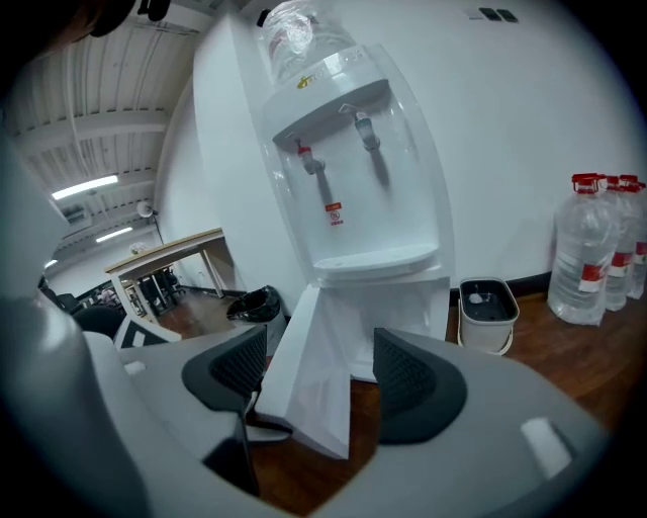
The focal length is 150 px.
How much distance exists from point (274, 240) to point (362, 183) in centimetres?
46.2

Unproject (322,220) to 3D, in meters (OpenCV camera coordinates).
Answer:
(0.001, -0.068, 0.309)

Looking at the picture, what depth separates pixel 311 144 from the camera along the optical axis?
0.848 ft

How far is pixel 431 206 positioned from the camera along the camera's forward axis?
0.646ft

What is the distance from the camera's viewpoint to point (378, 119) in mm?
192

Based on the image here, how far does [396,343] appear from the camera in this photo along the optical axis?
62mm

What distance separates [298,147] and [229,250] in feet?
2.72

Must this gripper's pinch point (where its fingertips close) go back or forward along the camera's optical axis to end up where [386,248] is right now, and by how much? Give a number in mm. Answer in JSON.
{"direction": "forward", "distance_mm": 162}

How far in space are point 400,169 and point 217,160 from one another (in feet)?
2.94

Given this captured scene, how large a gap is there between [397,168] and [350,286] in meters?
0.23

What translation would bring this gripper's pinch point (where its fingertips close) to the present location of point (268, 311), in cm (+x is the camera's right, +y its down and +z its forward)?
(-21.7, 18.7, 48.2)

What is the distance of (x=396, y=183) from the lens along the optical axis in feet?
0.73

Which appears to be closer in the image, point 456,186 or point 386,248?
point 386,248

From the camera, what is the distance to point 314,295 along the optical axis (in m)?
0.32

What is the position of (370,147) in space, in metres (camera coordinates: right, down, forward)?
(0.072, -0.158, 0.195)

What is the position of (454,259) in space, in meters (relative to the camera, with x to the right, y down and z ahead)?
(0.211, 0.010, 0.199)

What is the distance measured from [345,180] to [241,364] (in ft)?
0.95

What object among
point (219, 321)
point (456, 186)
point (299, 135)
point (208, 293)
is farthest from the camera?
point (208, 293)

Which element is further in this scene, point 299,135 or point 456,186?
point 456,186

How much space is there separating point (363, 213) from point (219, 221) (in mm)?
885

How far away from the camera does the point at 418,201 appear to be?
0.702 ft

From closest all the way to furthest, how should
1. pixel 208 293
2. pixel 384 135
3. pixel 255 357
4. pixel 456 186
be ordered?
1. pixel 255 357
2. pixel 384 135
3. pixel 456 186
4. pixel 208 293

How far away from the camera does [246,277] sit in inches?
33.48

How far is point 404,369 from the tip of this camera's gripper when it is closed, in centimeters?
6.9

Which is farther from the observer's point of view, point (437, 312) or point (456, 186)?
point (456, 186)

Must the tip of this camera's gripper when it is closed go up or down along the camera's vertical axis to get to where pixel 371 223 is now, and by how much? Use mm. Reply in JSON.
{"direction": "up", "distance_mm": 108}

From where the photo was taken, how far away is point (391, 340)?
6.6cm
